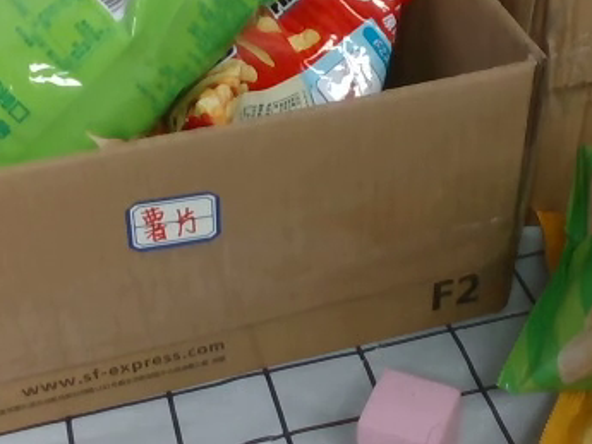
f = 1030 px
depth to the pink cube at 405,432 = 433 mm
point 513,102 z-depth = 437 mm
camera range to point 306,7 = 530 mm
